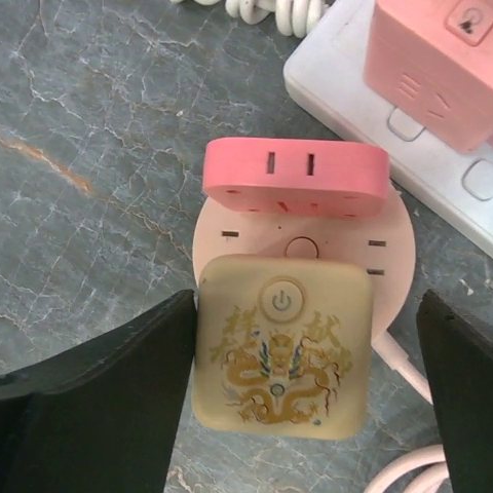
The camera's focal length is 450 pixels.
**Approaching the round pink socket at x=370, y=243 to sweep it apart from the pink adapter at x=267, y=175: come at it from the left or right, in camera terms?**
left

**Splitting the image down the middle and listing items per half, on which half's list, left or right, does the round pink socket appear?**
right

